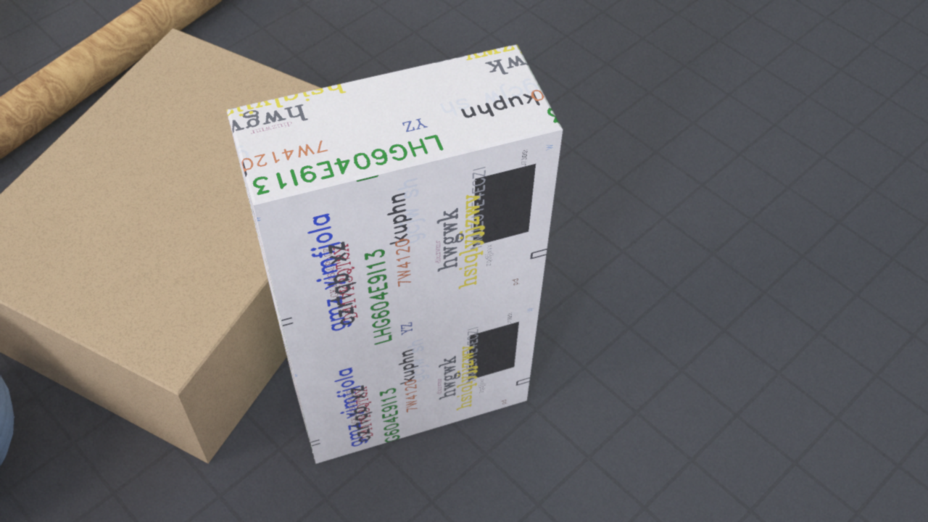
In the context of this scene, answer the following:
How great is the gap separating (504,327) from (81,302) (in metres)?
0.169

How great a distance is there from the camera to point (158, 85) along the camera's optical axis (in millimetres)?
483

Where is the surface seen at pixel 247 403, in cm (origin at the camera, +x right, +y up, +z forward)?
(-9.5, -6.2, 44.9)

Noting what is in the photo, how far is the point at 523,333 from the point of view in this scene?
0.407 m

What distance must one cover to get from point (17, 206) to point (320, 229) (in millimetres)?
193

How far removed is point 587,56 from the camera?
0.588 metres

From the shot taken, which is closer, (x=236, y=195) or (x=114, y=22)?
(x=236, y=195)

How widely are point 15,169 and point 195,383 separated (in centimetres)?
21.0

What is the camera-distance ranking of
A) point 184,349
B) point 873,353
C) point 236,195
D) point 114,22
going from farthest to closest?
point 114,22
point 873,353
point 236,195
point 184,349

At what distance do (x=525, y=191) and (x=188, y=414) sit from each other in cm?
16.7

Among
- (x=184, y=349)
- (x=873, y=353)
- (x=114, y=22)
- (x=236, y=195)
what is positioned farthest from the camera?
(x=114, y=22)

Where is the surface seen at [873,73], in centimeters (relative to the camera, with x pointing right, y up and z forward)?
(23.3, 10.7, 58.3)

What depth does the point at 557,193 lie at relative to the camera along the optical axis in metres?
0.528

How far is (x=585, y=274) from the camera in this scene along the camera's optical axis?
498 mm

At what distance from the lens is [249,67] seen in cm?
49.1

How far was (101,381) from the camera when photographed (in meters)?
0.424

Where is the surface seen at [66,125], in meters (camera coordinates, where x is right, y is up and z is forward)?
(-0.214, 0.073, 0.551)

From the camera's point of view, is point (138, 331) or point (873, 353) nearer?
point (138, 331)

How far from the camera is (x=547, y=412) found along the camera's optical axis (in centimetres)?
45.4

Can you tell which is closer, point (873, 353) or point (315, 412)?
point (315, 412)

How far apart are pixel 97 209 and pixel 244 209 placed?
6.3cm

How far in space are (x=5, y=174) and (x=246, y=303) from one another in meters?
0.201

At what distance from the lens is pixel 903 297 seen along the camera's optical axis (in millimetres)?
493
